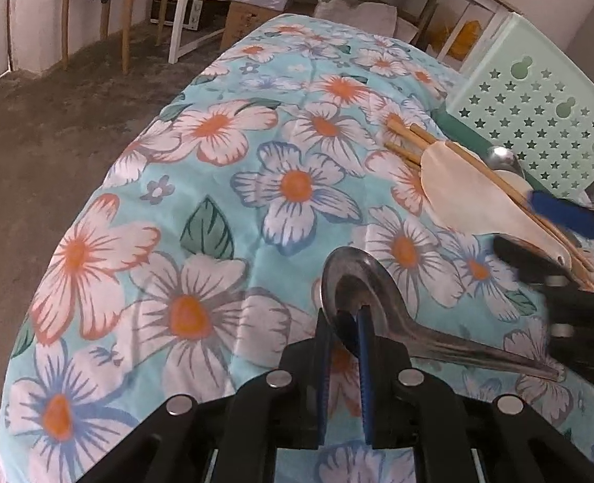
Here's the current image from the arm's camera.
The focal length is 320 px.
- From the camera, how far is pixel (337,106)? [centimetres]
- 21.8 centimetres
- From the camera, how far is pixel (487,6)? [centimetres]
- 67.4 centimetres
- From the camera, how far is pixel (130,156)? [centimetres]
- 16.0 centimetres
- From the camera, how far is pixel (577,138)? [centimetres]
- 20.8 centimetres
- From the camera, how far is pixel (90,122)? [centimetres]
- 83.3 centimetres
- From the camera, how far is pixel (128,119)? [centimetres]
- 88.7 centimetres
